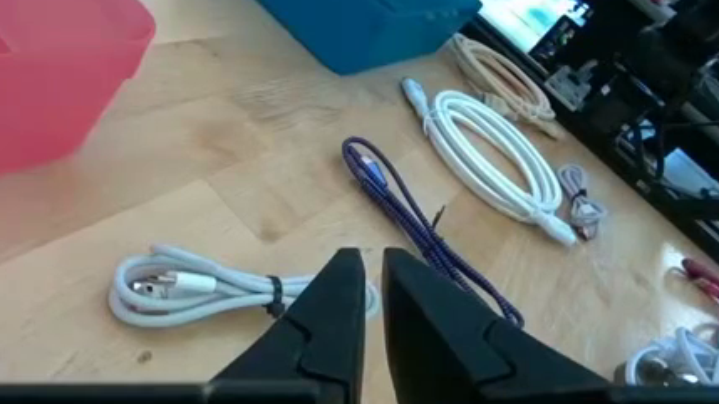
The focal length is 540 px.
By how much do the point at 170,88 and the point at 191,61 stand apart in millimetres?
37

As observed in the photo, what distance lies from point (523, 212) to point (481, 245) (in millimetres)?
72

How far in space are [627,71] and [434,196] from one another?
1.394 ft

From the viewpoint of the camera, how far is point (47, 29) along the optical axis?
23.3cm

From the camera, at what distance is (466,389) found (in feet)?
0.210

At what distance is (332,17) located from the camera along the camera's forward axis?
406 millimetres

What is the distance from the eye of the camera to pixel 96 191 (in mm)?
224

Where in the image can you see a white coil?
(500,166)

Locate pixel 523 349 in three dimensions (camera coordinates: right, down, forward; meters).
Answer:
(0.020, 0.018, 0.068)

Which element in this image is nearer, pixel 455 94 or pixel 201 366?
pixel 201 366

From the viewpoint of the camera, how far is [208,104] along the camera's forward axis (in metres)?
0.308

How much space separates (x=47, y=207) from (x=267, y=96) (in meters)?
0.171

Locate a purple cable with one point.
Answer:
(424, 227)

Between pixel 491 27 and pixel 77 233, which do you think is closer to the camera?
pixel 77 233

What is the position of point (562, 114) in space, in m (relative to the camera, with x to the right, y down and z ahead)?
(0.255, -0.111, 0.699)

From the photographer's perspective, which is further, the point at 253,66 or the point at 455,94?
the point at 455,94

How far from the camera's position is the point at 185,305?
0.207 meters

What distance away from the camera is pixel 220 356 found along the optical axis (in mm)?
211

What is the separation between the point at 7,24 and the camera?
24.3 centimetres
